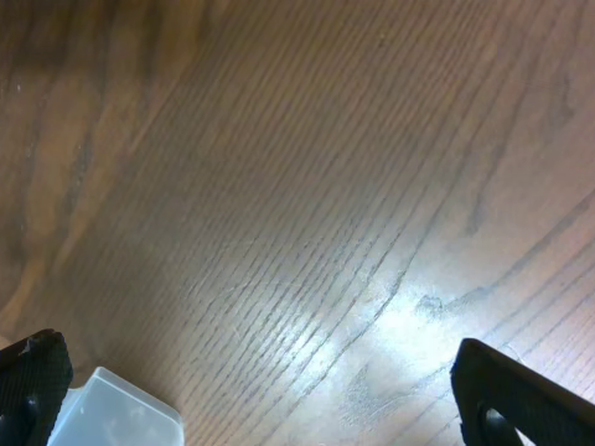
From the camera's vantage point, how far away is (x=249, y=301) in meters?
0.230

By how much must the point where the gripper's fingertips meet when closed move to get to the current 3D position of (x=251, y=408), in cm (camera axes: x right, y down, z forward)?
(-1.9, 8.1, 15.4)

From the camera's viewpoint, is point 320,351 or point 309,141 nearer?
point 309,141

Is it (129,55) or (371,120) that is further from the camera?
(371,120)

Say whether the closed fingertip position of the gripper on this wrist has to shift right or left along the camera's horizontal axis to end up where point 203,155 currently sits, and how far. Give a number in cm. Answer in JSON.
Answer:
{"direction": "left", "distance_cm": 3.9}

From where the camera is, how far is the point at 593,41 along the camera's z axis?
222 millimetres

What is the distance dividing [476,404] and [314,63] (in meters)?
0.166

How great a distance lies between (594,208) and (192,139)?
0.756 ft

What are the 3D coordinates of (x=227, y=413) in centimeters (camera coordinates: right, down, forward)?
(-4.4, 11.8, 24.7)

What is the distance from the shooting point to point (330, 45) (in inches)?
7.92

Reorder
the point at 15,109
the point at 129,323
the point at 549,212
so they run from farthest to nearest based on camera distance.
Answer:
the point at 549,212 → the point at 129,323 → the point at 15,109

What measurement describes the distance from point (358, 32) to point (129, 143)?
0.127 meters

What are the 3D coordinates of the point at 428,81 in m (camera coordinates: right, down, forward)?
(0.066, -0.073, 0.213)

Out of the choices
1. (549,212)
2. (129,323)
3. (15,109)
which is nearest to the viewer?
(15,109)

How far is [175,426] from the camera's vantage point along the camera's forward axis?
0.242 metres

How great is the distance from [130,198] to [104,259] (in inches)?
1.49

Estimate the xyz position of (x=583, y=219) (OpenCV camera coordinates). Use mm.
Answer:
(164, -2, 248)

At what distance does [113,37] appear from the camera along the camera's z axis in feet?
0.604

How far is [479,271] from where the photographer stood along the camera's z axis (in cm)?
24.7

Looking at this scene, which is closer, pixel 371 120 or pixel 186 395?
pixel 371 120

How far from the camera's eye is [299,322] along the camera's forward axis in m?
0.238

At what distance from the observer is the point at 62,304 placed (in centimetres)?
21.3

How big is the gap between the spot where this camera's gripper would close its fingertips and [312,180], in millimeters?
137

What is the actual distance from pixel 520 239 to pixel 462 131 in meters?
0.074

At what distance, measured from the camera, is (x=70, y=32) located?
0.593 feet

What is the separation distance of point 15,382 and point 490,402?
0.307ft

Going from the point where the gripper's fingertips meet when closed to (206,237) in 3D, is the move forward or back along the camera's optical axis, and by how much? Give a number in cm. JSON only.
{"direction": "forward", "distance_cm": 12.2}
